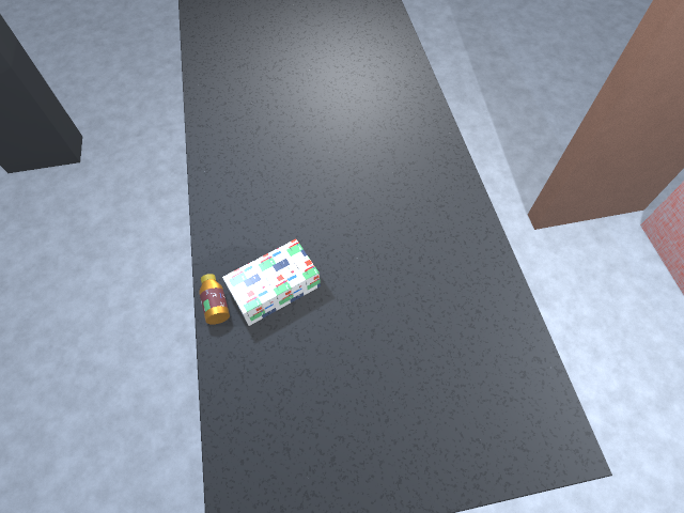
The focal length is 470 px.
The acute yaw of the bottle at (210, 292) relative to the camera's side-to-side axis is 70°.
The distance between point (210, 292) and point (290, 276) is 165 mm.
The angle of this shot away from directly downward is 30°.
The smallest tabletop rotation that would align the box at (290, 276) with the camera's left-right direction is 32°.
